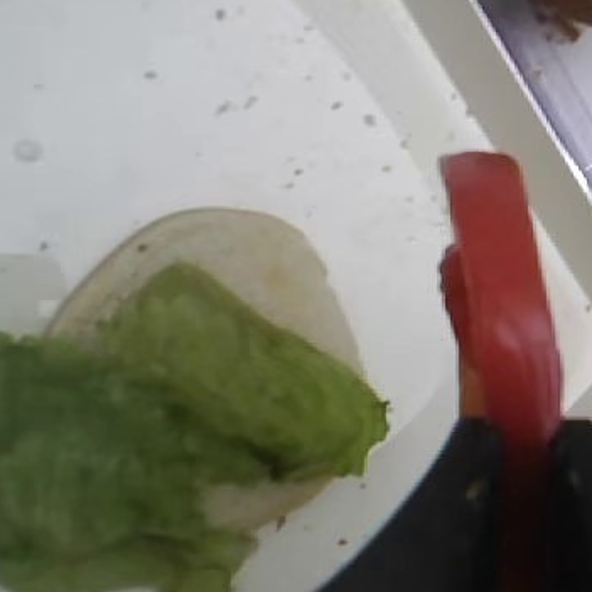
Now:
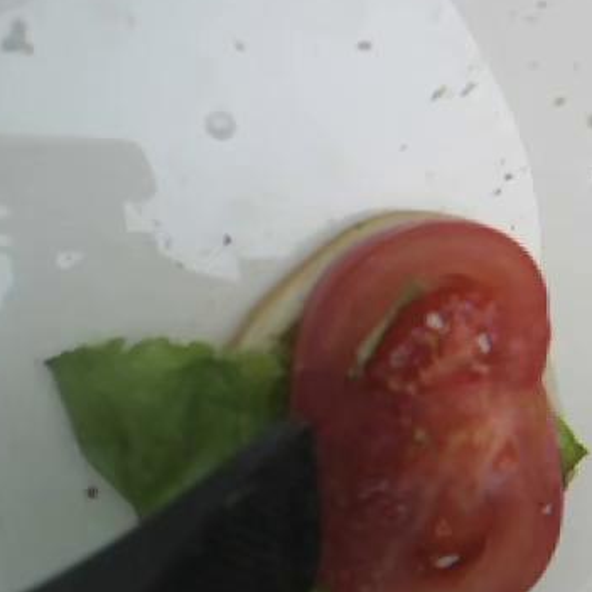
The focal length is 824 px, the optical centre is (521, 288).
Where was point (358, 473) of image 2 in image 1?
[172, 422]
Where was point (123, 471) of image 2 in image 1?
out of view
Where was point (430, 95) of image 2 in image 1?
[216, 110]
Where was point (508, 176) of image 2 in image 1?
[298, 171]
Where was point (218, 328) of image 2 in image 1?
[38, 318]
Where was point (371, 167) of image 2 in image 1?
[169, 174]
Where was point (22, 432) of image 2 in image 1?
out of view
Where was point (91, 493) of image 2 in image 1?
out of view
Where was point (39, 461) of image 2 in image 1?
out of view
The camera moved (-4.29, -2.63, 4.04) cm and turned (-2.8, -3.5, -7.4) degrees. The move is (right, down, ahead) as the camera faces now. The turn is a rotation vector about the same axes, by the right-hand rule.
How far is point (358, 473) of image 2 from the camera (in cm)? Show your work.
Same point in image 1: (172, 422)
Lens distortion: small
With the camera's turn undone = (172, 422) rotated by (2.8, 3.5, 7.4) degrees = (220, 337)
Shift in x = 220 - 358 = -138 px
Pixels from centre = 220 - 521 = -301 px
Depth = (focal length × move right - pixels from centre × move ahead) / shift = (824 × (-4.29) - (-301) × 4.04) / (-138) = (-3534.96 - (-1216.04)) / (-138) = -2318.92 / (-138) = 16.8 cm
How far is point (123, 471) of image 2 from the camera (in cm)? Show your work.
Same point in image 1: out of view, so can't triangulate
Depth by eye ≈ 16.4 cm
